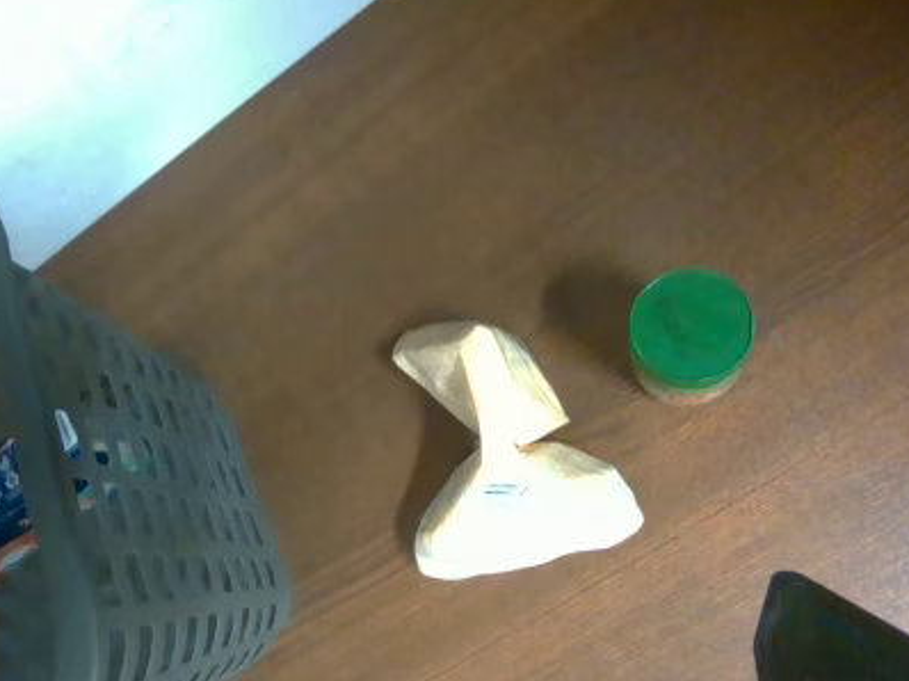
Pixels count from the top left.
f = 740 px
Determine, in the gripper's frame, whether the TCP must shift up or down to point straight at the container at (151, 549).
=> down
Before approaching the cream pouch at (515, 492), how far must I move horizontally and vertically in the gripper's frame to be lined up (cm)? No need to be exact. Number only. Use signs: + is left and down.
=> [-8, 20]
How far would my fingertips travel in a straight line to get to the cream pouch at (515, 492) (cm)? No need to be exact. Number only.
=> 36
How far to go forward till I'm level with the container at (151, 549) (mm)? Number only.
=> 211
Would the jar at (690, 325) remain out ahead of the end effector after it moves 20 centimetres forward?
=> Yep
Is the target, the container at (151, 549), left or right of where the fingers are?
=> left
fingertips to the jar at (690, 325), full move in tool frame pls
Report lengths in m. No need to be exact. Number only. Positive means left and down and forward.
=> [-0.17, 0.09, 0.31]
